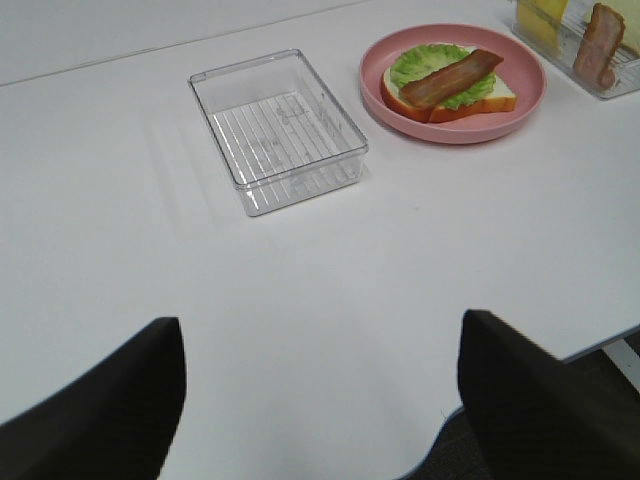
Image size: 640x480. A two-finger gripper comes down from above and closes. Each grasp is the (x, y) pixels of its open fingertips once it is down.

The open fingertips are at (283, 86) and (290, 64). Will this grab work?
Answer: Yes

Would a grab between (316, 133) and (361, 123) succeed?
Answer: Yes

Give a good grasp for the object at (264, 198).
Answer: [[305, 114], [344, 103]]

